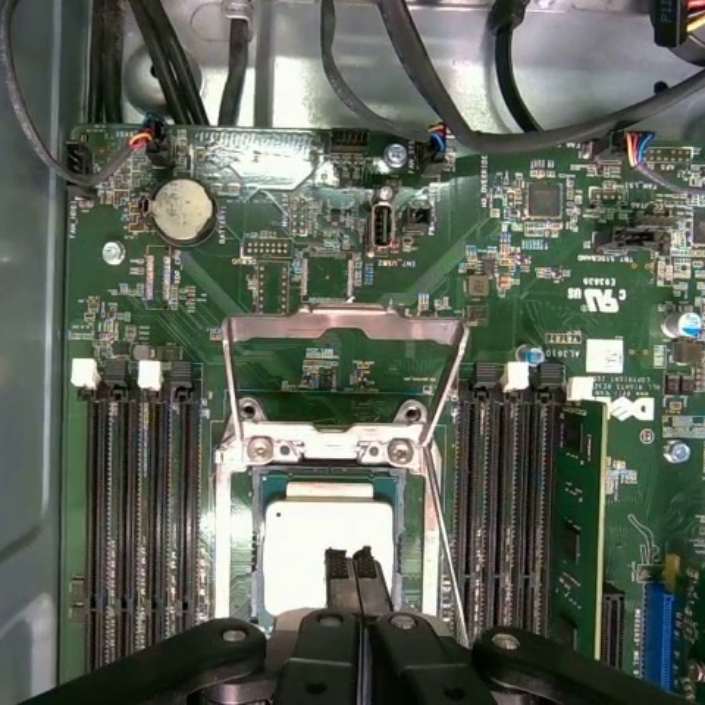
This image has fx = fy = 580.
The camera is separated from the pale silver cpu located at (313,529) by 19 cm.
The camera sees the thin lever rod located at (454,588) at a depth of 20 cm.
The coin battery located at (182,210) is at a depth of 19 cm.
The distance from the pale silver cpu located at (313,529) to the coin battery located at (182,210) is 11 cm.
